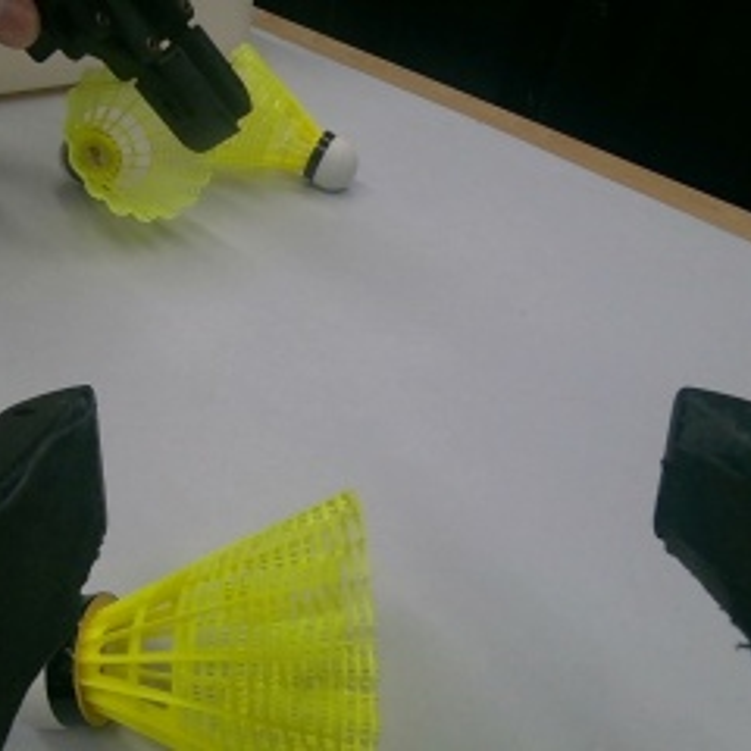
Tip to tip, the shuttlecock at pixel (129,164) measures about 62 mm.
The shuttlecock at pixel (129,164) is roughly 42 mm across.
Along the camera's viewing axis, the shuttlecock at pixel (129,164) is 278 mm out.
